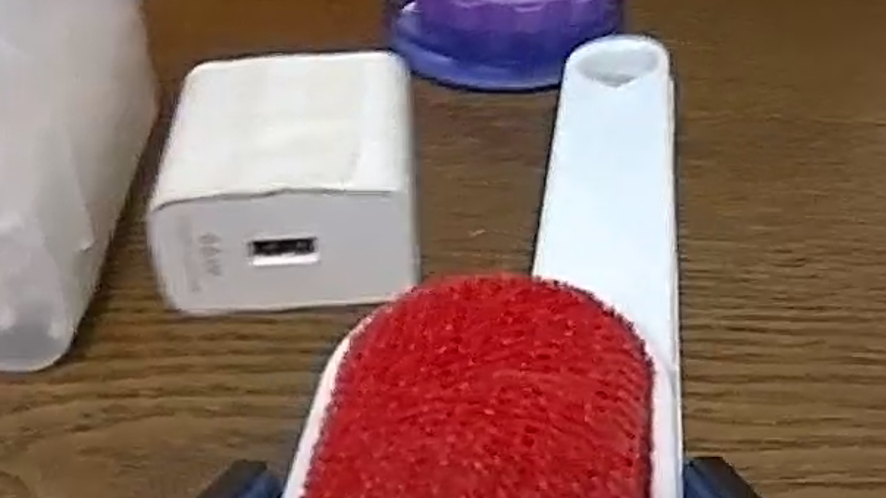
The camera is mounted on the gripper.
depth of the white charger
About 19.9 cm
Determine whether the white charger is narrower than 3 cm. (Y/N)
N
